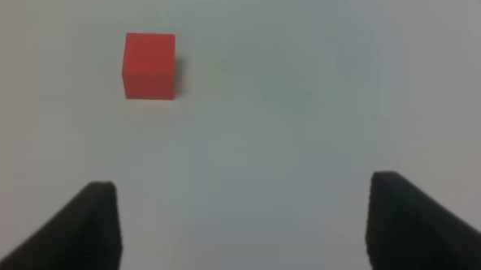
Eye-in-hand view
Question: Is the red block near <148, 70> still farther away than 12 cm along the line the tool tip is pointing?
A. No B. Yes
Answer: B. Yes

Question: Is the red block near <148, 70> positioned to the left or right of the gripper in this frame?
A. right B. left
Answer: B. left

